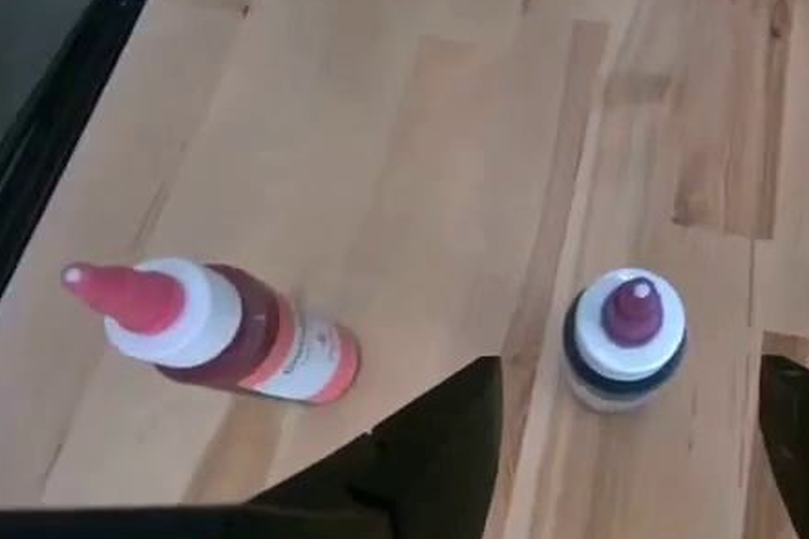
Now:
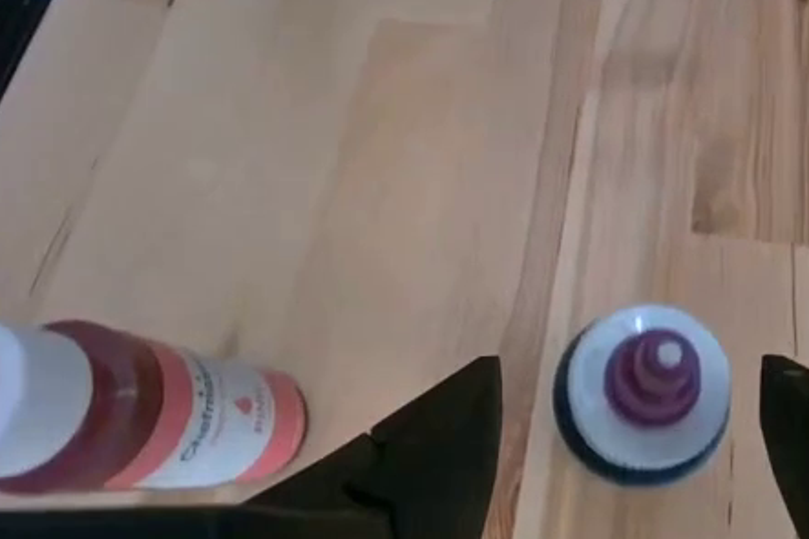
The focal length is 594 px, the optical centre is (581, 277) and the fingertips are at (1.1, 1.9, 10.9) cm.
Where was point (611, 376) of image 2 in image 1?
[600, 310]
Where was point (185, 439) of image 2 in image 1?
[288, 357]
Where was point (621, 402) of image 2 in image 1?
[607, 327]
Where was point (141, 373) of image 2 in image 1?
[268, 307]
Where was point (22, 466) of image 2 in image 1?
[194, 361]
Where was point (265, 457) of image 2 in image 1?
[333, 381]
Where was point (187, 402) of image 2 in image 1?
[292, 330]
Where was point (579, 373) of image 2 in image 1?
[578, 316]
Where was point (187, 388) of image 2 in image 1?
[291, 320]
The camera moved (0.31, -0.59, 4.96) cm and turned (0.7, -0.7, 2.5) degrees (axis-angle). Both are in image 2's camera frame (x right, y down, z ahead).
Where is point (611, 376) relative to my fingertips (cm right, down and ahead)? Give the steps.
Match in image 1: (600, 310)
Lens distortion: small
With the camera's turn undone = (600, 310) rotated by (-0.7, 0.7, -2.5) degrees = (609, 316)
Parallax in y = 316 - 376 = -60 px
Pixels from centre = 316 - 277 = 39 px
Depth = (focal length * move down - pixels from centre * move ahead) / parallax = (594 * (-0.59) - 39 * 4.96) / (-60) = (-350.46 - 193.44) / (-60) = -543.9 / (-60) = 9.1 cm
Right of the camera = (x - centre x) * depth / focal length = (611 - 581) * 9.1 / 594 = 0.5 cm
Down from the camera = (y - centre y) * depth / focal length = (376 - 277) * 9.1 / 594 = 1.5 cm
From the fingertips = (right, down, depth) - fingertips = (0.5, 1.5, 9.1) - (1.1, 1.9, 10.9) = (-0.6, -0.4, -1.8) cm
Between the fingers? yes
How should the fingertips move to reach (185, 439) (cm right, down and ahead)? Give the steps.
Match in image 1: (288, 357)
Lens distortion: small
With the camera's turn undone = (288, 357) rotated by (-0.7, 0.7, -2.5) degrees = (300, 376)
Parallax in x = 300 - 185 = 115 px
Pixels from centre = 300 - 581 = -281 px
Depth = (focal length * move right - pixels from centre * move ahead) / parallax = (594 * 0.31 - (-281) * 4.96) / 115 = (184.14 - (-1393.76)) / 115 = 1577.9 / 115 = 13.7 cm
Right of the camera ≈ -9.3 cm
Down from the camera ≈ 3.8 cm
From the fingertips = (right, down, depth) - fingertips = (-9.3, 3.8, 13.7) - (1.1, 1.9, 10.9) = (-10.4, 1.9, 2.8) cm
Between the fingers? no
